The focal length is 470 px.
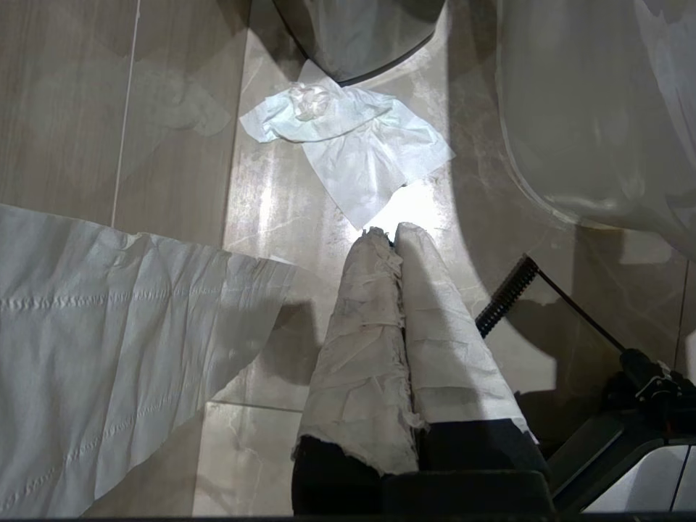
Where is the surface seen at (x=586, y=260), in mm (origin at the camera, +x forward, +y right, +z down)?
(607, 305, 0)

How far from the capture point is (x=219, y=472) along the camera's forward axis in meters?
0.604

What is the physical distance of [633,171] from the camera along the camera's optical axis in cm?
36.8

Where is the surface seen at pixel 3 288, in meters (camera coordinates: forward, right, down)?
(0.105, -0.077, 0.006)

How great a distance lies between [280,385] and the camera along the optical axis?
1.994 ft

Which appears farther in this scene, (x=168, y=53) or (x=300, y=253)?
(x=300, y=253)

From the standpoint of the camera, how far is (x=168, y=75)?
1.306 feet

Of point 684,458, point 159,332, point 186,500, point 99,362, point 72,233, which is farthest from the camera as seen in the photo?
point 186,500

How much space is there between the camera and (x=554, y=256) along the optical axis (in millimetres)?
606

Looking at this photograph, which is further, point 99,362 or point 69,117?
point 69,117

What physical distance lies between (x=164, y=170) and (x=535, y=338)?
0.478 m

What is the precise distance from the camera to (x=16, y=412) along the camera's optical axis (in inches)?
4.57

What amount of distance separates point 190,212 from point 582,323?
0.495 m

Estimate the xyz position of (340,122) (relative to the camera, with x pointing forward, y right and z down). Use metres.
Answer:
(0.599, -0.010, -0.175)

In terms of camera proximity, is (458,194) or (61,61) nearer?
(61,61)

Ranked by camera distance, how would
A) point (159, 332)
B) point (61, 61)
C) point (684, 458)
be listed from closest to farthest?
point (159, 332), point (61, 61), point (684, 458)

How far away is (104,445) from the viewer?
0.166 m

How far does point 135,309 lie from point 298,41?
52.0 centimetres

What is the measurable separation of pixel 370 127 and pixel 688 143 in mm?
394

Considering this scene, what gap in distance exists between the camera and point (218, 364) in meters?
0.309

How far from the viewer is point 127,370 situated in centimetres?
17.6

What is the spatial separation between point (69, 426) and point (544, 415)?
0.593 m

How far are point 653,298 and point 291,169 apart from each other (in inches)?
19.44
